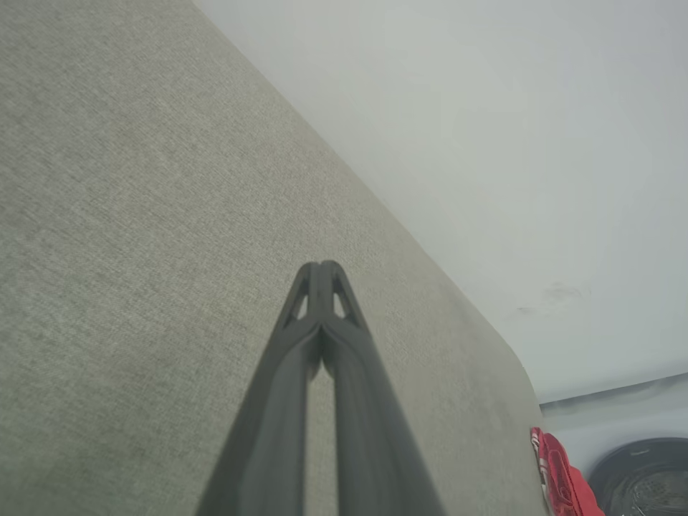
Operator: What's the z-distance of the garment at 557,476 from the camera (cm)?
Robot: 47.6 cm
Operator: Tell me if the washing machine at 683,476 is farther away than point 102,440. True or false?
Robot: True
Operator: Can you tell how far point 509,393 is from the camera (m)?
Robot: 0.528 m
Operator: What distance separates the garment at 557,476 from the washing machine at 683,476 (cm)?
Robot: 82.9 cm
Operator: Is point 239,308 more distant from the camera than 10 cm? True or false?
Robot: True
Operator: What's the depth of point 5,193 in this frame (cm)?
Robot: 14.2 cm
